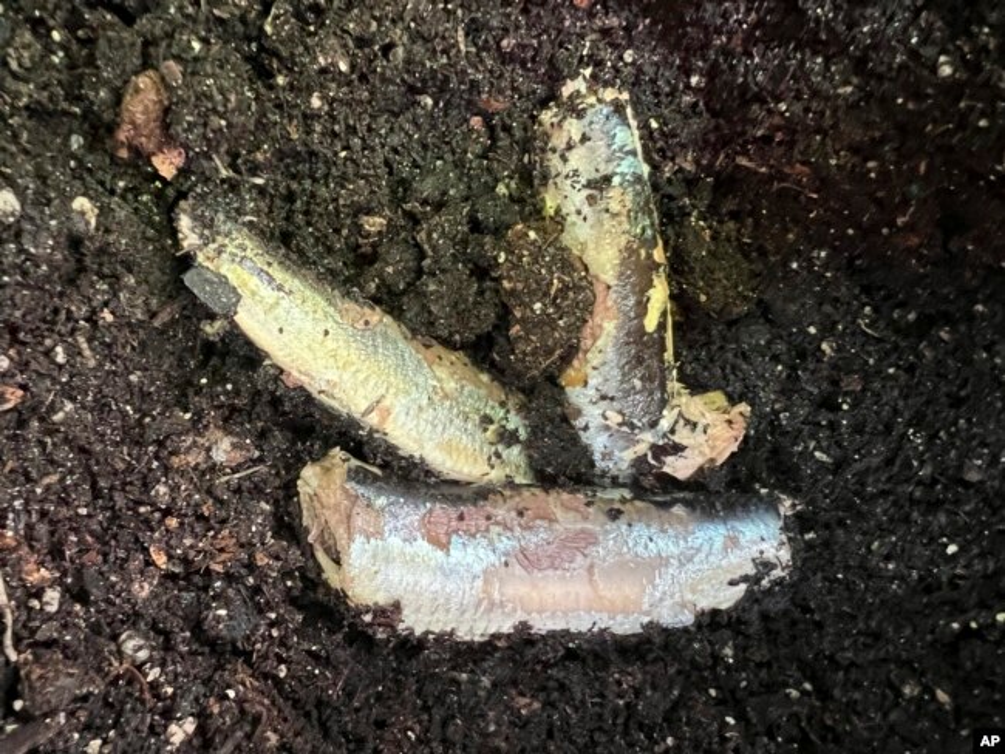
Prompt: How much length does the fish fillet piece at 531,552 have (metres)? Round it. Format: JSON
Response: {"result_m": 0.08}

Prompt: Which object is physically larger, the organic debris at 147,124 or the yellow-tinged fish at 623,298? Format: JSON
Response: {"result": "yellow-tinged fish"}

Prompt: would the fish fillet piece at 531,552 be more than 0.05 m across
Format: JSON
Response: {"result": false}

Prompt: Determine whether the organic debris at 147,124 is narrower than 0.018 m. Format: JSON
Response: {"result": true}

